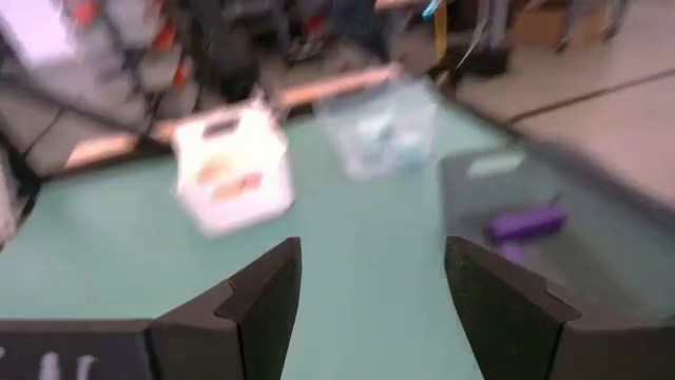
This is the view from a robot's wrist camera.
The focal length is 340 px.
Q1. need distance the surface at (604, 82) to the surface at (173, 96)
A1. A string stretched from the surface at (604, 82) to the surface at (173, 96) would measure 318.4 centimetres.

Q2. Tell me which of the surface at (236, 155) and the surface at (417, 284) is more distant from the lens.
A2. Given the surface at (236, 155) and the surface at (417, 284), the farther one from the lens is the surface at (236, 155).

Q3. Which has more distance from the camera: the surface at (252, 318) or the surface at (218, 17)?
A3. Checking the surface at (218, 17) against the surface at (252, 318), the farther from the camera turns out to be the surface at (218, 17).

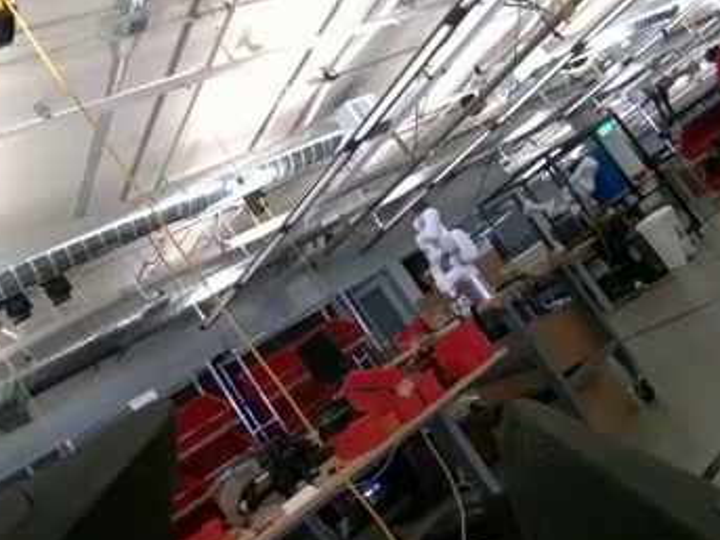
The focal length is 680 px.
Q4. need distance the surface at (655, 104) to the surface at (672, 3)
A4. A string stretched from the surface at (655, 104) to the surface at (672, 3) would measure 71.8 centimetres.

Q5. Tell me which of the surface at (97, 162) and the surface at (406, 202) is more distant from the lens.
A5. Given the surface at (97, 162) and the surface at (406, 202), the farther one from the lens is the surface at (406, 202).

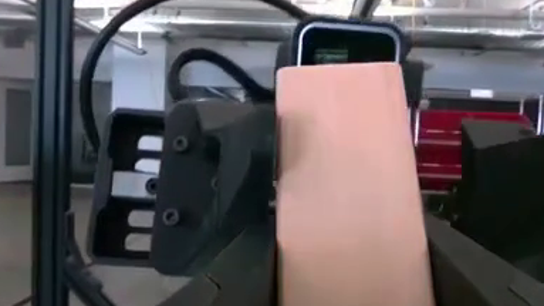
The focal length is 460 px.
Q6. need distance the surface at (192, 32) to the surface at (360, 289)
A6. A string stretched from the surface at (192, 32) to the surface at (360, 289) would measure 505.1 centimetres.

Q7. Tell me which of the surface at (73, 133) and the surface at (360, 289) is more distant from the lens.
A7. Given the surface at (73, 133) and the surface at (360, 289), the farther one from the lens is the surface at (73, 133).

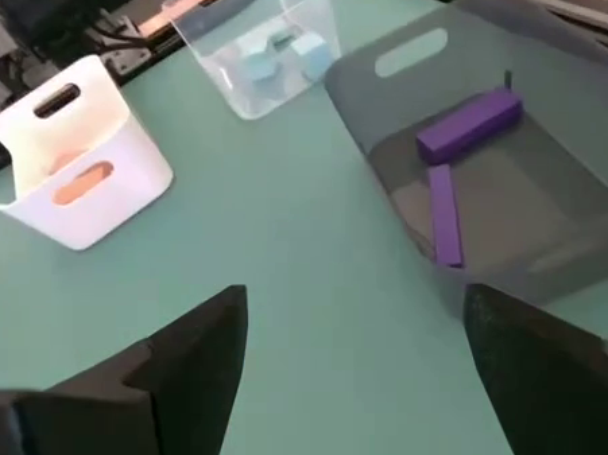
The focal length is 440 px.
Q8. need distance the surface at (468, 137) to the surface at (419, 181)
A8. A string stretched from the surface at (468, 137) to the surface at (419, 181) would measure 4.5 centimetres.

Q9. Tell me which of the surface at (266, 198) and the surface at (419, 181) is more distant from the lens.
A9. Given the surface at (266, 198) and the surface at (419, 181), the farther one from the lens is the surface at (266, 198).

